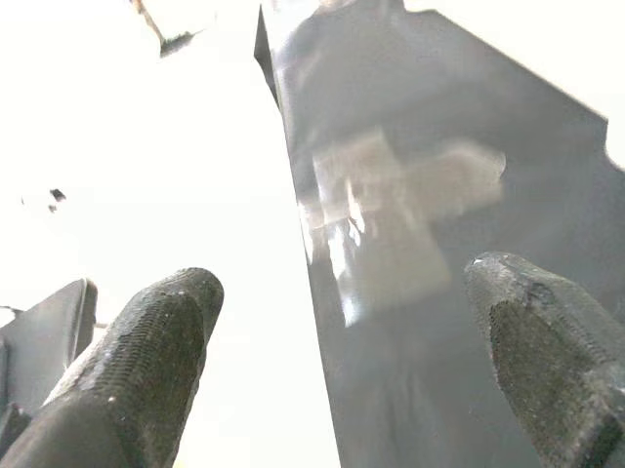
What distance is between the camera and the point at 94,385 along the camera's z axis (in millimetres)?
58

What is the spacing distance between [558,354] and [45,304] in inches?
40.34

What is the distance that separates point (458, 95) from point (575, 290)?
253 millimetres

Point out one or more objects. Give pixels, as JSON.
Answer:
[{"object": "tape cross", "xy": [392, 214]}]

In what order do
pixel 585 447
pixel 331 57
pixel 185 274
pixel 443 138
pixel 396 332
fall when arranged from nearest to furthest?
1. pixel 585 447
2. pixel 185 274
3. pixel 396 332
4. pixel 443 138
5. pixel 331 57

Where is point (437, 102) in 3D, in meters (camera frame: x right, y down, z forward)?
(0.093, -0.100, 0.299)

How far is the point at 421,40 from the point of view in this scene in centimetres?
34.5

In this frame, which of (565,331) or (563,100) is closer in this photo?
(565,331)

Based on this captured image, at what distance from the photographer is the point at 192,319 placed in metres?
0.081

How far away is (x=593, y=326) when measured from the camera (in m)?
0.063

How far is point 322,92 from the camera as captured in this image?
1.236 ft

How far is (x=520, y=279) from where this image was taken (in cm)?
7.7

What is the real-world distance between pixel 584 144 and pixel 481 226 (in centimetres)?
6.9

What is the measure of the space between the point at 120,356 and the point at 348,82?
35.2cm

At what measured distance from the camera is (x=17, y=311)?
0.889 m

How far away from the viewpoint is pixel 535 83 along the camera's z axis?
25.1cm

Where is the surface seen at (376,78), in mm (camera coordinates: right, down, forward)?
(56, -140, 353)
